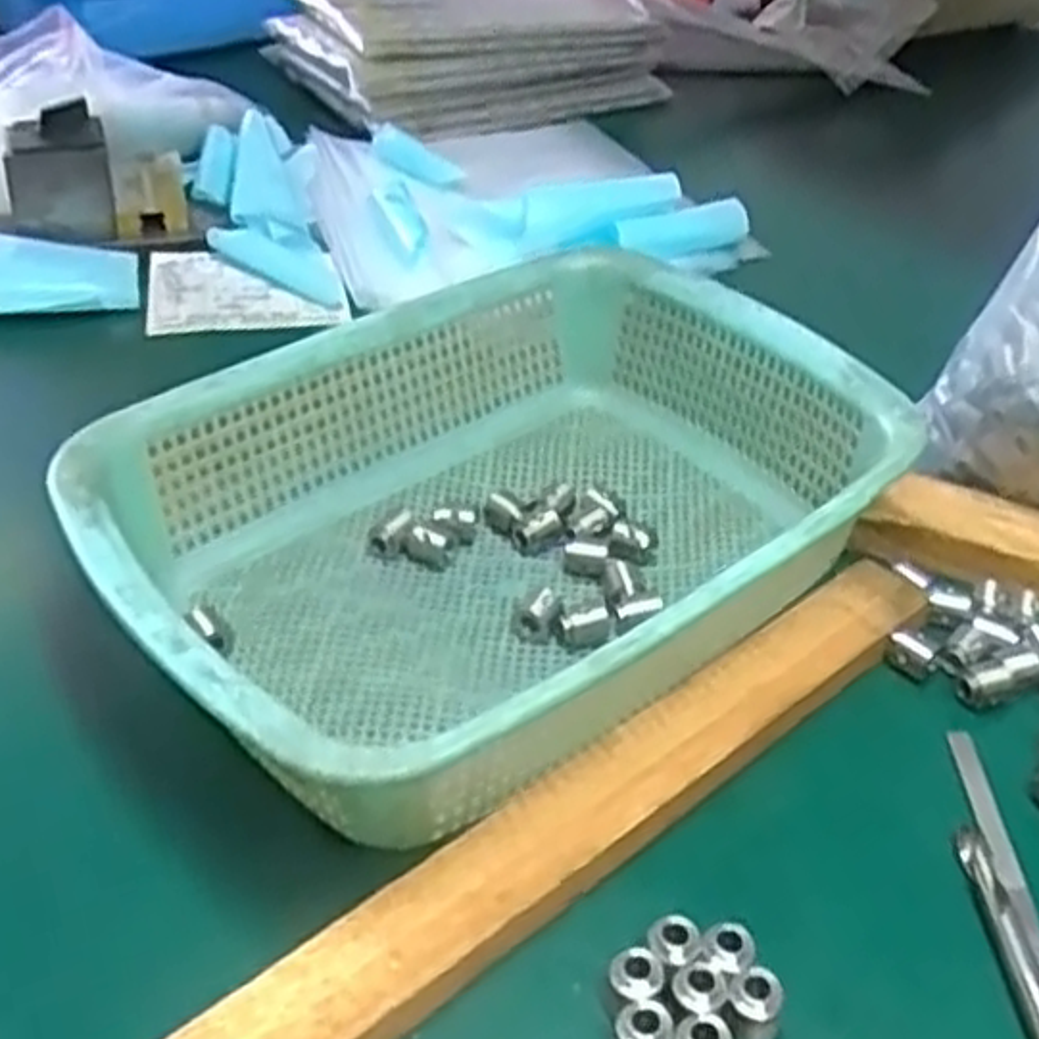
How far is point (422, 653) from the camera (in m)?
0.45
